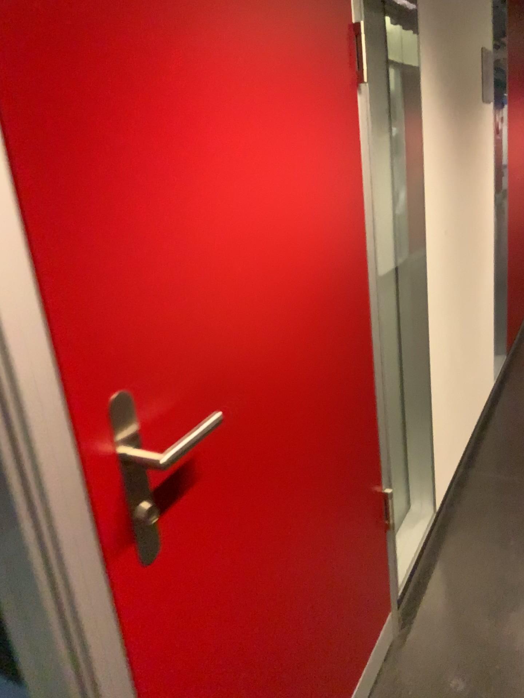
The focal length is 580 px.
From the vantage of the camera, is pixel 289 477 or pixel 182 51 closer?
pixel 182 51

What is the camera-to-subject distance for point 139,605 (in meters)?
0.74

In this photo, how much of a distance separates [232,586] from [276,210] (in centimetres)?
63

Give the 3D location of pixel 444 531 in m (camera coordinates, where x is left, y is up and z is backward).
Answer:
(-0.68, -0.71, -2.16)

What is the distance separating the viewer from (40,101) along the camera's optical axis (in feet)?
1.88

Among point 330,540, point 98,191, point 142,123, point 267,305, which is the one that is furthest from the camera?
point 330,540

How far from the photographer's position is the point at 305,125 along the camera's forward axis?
1.08 metres

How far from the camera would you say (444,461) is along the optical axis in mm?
2238

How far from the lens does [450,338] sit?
94.0 inches

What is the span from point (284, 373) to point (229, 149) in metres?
0.40

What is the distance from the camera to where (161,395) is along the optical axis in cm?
75

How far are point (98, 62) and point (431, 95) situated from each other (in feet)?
5.09

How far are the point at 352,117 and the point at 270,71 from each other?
380 mm

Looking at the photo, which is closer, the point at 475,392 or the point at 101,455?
the point at 101,455

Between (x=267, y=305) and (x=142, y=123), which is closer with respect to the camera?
(x=142, y=123)

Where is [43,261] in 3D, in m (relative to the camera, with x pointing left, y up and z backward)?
(0.22, 0.08, -0.58)

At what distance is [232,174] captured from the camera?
87cm

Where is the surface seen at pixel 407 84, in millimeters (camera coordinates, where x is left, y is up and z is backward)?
(-434, 765, -1736)

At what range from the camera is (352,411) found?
1.38 meters

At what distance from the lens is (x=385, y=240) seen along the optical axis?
71.9 inches

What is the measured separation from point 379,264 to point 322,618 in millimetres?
1031

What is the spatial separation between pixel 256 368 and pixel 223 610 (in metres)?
0.39

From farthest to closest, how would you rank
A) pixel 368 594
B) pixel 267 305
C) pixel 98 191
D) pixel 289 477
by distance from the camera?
1. pixel 368 594
2. pixel 289 477
3. pixel 267 305
4. pixel 98 191
